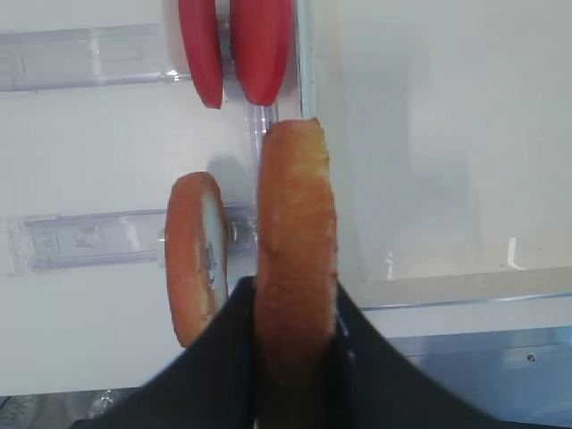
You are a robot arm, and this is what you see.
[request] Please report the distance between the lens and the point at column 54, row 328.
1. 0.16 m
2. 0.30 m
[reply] 2
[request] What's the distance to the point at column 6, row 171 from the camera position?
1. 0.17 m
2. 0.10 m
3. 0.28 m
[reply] 3
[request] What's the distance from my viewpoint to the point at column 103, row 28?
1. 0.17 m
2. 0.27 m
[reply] 2
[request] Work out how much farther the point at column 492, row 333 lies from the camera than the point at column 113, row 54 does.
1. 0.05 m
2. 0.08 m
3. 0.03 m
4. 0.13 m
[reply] 1
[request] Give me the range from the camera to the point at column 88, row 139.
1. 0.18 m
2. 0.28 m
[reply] 2
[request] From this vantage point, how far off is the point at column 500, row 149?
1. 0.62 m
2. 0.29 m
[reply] 2
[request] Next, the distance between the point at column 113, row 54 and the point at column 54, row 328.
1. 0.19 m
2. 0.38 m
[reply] 1
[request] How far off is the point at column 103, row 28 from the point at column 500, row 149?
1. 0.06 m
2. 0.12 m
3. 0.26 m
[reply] 3
